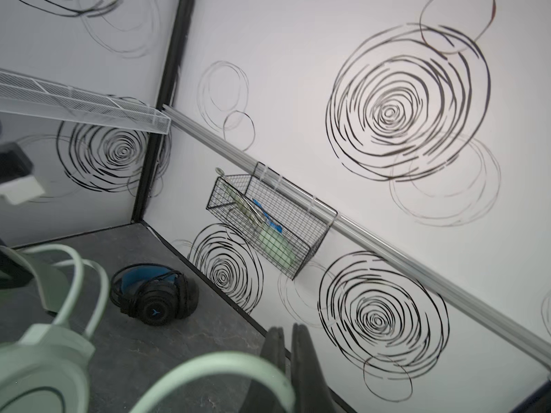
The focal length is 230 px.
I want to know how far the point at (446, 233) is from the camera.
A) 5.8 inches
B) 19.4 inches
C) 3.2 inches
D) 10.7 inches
B) 19.4 inches
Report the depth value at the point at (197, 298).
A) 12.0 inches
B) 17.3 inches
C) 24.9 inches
C) 24.9 inches
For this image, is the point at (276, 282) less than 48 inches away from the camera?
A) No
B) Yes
B) Yes
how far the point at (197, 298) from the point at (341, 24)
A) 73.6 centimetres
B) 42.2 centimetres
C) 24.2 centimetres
A) 73.6 centimetres
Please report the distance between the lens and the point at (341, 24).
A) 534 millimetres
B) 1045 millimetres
A) 534 millimetres
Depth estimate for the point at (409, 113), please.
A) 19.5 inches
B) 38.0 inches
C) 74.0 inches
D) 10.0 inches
A) 19.5 inches
